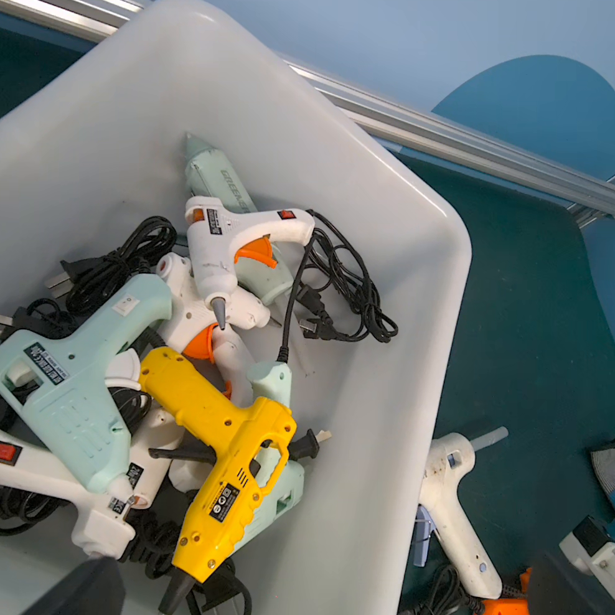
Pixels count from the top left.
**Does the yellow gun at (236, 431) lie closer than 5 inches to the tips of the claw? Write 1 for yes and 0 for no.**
0

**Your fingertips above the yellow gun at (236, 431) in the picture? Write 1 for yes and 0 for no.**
0

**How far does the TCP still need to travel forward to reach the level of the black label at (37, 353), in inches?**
5.6 inches

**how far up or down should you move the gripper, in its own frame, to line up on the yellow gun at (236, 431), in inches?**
3.5 inches down

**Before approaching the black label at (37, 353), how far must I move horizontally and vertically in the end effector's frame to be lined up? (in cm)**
16.6 centimetres to the left, 3.2 centimetres down

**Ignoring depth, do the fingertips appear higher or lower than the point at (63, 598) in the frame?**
higher

